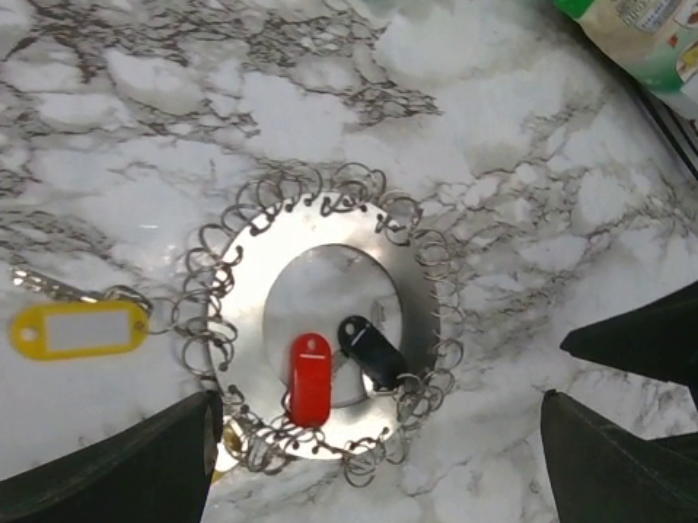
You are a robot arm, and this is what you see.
Suppose the picture is mirrored left-to-right. Is the red-headed key @ (309,378) then to the right or left of the yellow plastic tag @ (57,329)?
Answer:
left
Does dragging the yellow plastic tag @ (57,329) rightward take it away from the middle of the image?
Answer:
no
